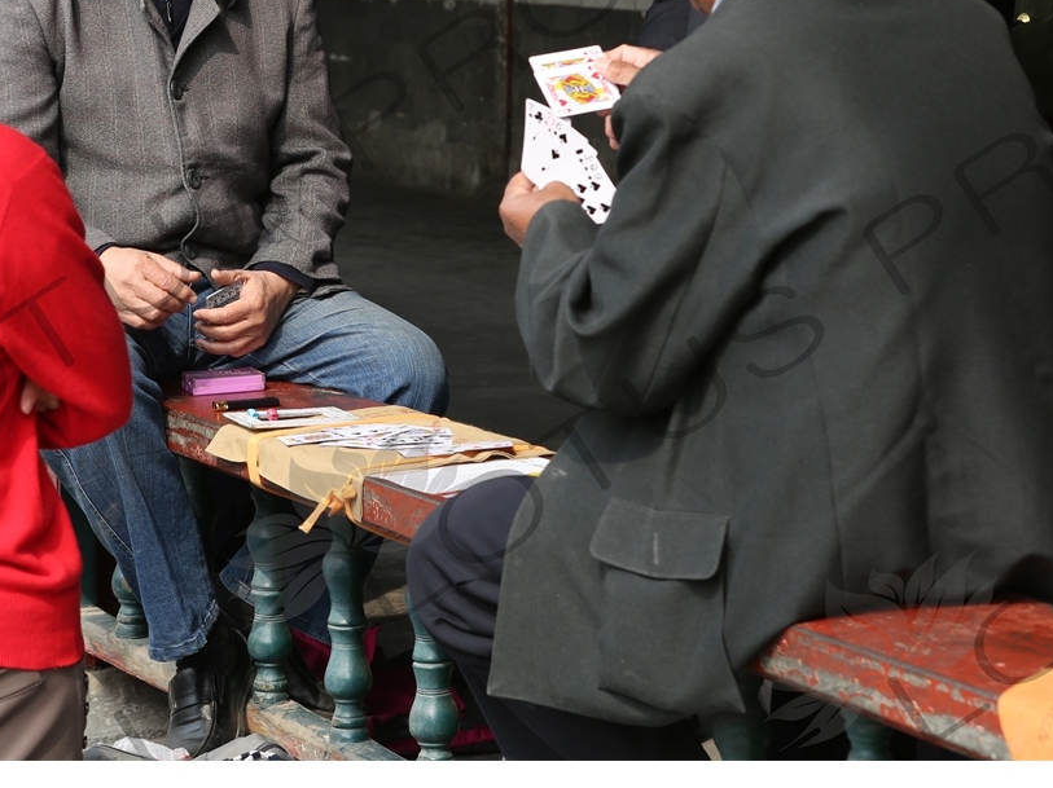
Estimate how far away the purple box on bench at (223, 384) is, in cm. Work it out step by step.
Edge pixels: (181, 387), (265, 378)
Physical size ≈ 13.6 cm
Apparent size = √((265 − 181)² + (387 − 378)²) = 84 px
Focal length ≈ 2180 px
Distance = focal length × physical size ÷ apparent size = 2180 × 13.6 ÷ 84 = 353.0 cm
